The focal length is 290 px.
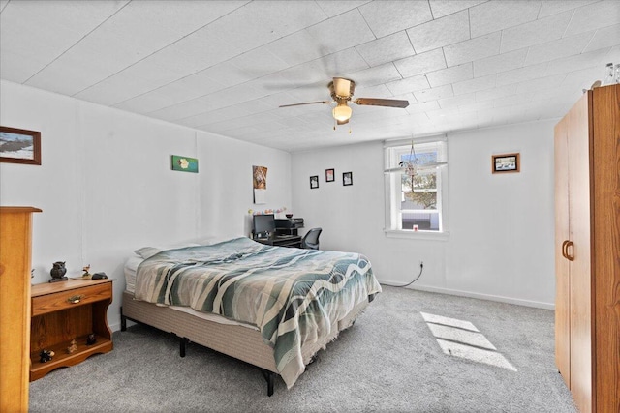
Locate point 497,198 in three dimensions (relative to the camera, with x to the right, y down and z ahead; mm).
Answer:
(2560, -106, 3920)

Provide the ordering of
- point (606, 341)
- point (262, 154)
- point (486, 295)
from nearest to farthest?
point (606, 341) → point (486, 295) → point (262, 154)

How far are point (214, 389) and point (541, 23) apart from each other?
3.18 m

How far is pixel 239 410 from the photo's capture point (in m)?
1.87

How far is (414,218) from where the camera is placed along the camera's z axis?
4.68 meters

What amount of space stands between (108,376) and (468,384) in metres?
2.75

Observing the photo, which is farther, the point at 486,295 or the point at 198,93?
the point at 486,295

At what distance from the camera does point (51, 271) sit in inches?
100

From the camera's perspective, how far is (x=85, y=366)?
2.40 metres

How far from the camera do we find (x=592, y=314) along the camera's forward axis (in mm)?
1537

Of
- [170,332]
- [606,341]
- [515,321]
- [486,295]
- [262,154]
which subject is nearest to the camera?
[606,341]

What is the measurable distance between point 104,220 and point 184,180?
105cm

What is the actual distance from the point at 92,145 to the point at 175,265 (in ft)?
5.01

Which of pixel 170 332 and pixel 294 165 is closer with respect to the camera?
pixel 170 332

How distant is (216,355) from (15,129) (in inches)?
103

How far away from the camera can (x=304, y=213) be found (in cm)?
557

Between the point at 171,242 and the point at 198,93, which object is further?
the point at 171,242

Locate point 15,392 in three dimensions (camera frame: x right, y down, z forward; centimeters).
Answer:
(-95, 60, 92)

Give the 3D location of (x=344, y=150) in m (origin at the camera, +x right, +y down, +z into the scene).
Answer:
(0.61, -1.00, 5.10)

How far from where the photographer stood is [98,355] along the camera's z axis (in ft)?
8.41

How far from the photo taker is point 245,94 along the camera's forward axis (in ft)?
8.82

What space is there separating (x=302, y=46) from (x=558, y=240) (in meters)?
2.28

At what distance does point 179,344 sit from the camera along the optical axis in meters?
2.74
